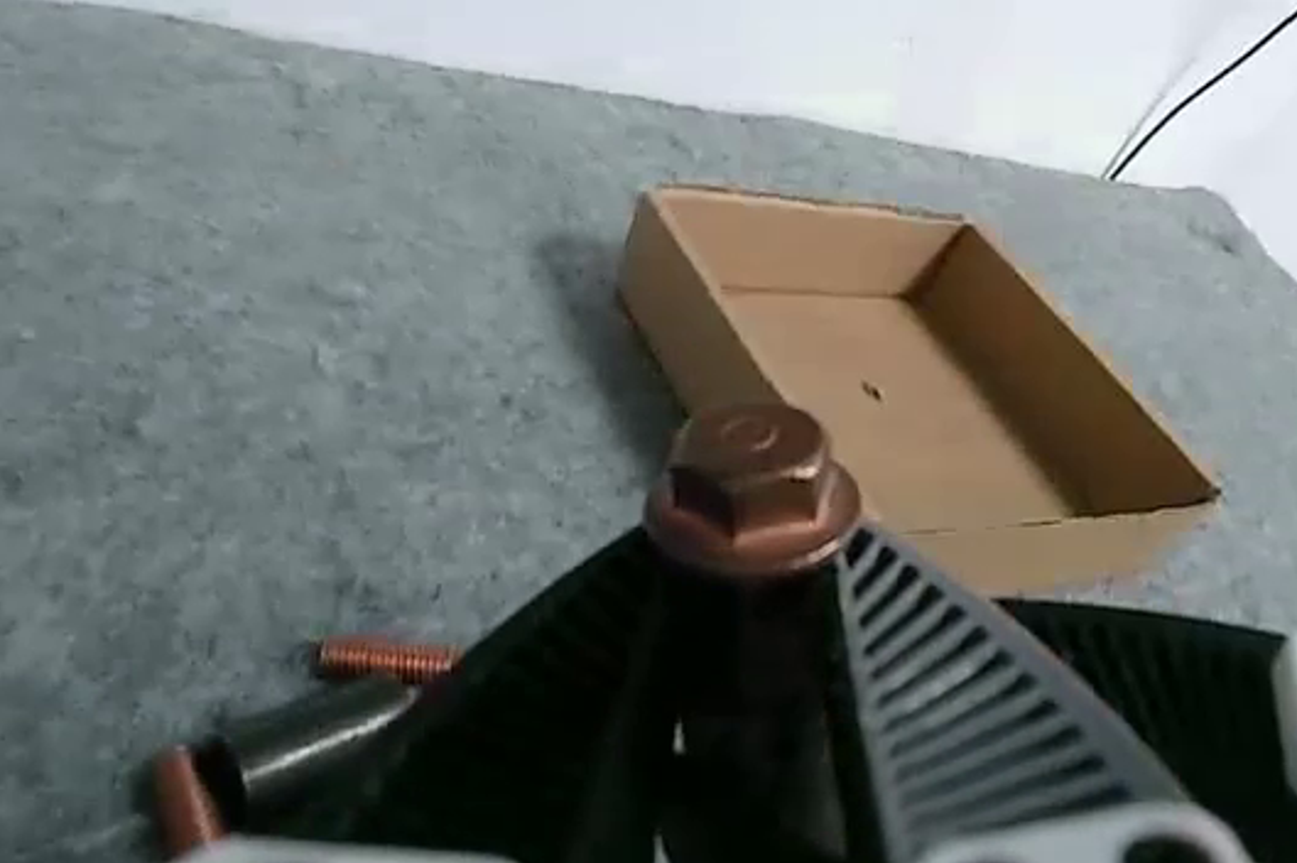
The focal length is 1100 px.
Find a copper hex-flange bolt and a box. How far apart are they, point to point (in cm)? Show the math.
Copper hex-flange bolt: at (749, 498), depth ≈ 10.8 cm
Box: at (994, 442), depth ≈ 40.2 cm
Difference across the image ≈ 8.3 cm
Depth difference = 40.2 - 10.8 = 29.4 cm
Distance = √(difference across the image² + depth difference²) = √(8.3² + 29.4²) = 30.5 cm
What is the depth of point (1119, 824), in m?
0.075
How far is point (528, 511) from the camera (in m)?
0.287
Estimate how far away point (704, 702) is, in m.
0.116
